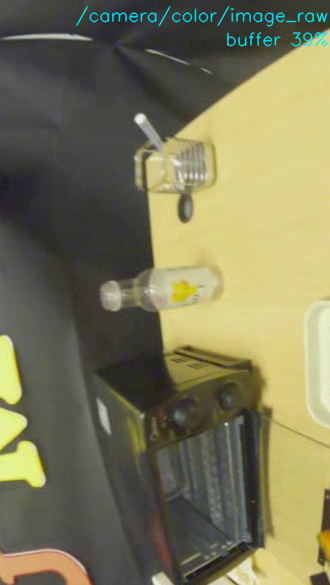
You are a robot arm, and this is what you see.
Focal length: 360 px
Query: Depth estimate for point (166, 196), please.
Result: Roughly 62.0 centimeters from the viewpoint.
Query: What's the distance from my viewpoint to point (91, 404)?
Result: Its depth is about 73.3 centimeters.
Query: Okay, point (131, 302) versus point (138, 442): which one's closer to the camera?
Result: It's point (138, 442).
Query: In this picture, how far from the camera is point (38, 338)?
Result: Roughly 69.1 centimeters from the viewpoint.
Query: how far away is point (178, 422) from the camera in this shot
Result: It's roughly 37.4 centimeters from the lens.
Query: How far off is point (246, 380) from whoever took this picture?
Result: 42.0 centimeters.
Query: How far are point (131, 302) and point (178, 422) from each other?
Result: Somewhere around 16.8 centimeters.
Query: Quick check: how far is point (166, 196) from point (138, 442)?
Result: approx 42.7 centimeters
